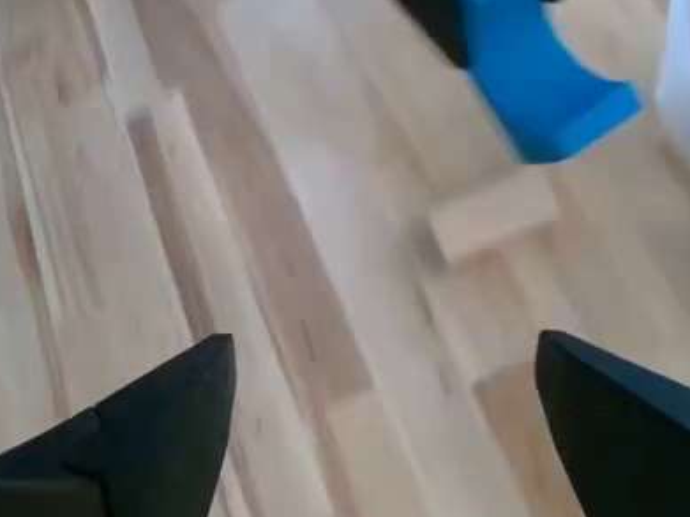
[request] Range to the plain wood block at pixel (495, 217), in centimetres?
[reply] From where the picture was taken, the plain wood block at pixel (495, 217) is about 29.0cm away.
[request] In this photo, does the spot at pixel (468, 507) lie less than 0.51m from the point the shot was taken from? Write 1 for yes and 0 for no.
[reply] 1
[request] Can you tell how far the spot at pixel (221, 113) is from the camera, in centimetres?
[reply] In camera coordinates, the spot at pixel (221, 113) has a depth of 36.7cm.
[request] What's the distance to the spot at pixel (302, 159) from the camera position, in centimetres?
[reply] The spot at pixel (302, 159) is at a depth of 34.3cm.
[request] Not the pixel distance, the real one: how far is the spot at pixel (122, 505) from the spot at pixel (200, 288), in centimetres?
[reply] distance from the spot at pixel (122, 505) to the spot at pixel (200, 288) is roughly 28.2cm
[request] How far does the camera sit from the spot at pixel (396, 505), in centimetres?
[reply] The spot at pixel (396, 505) lies at roughly 28.0cm from the camera.
